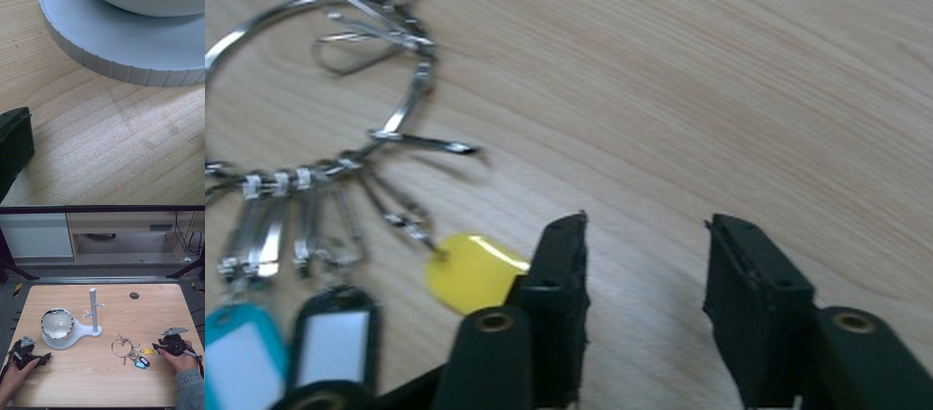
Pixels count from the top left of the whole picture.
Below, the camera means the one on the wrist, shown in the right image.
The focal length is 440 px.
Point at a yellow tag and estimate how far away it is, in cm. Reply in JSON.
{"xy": [471, 271], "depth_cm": 12.6}
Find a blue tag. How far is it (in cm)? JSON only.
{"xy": [223, 360], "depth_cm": 11.3}
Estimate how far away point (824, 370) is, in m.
0.062
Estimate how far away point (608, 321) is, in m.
0.123
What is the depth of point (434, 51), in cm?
16.3
